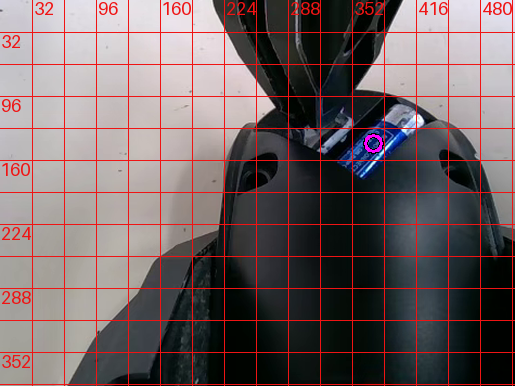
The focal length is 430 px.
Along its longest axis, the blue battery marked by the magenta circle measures 2.1 centimetres.
